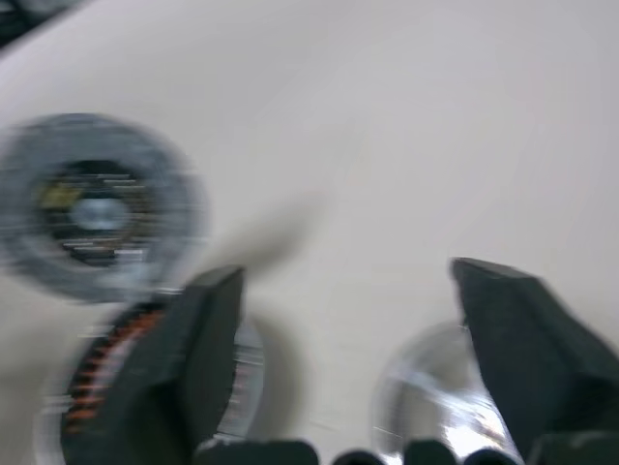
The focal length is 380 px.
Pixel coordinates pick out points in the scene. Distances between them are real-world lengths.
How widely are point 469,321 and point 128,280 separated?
141 millimetres

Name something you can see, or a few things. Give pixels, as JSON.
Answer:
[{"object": "rotor", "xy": [440, 397]}]

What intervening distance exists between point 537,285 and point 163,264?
0.15 meters

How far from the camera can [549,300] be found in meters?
0.07

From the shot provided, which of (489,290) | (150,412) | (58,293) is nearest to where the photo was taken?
(150,412)

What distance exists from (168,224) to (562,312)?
150mm

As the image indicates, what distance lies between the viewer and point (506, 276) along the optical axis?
8.1 centimetres

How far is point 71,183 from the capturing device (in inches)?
6.16

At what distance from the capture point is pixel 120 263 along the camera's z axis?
0.17 meters

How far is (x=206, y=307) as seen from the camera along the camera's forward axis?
0.07 m

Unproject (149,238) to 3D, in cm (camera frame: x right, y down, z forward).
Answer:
(-7.0, 0.3, 16.9)

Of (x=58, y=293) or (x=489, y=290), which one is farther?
(x=58, y=293)

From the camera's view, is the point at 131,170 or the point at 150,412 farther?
the point at 131,170

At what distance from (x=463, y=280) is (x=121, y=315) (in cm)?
15.9

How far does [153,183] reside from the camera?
165 millimetres

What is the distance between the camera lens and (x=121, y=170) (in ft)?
0.53

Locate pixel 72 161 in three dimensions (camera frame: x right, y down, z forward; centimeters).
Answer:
(-9.6, -3.0, 15.4)

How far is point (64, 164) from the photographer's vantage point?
0.15 meters
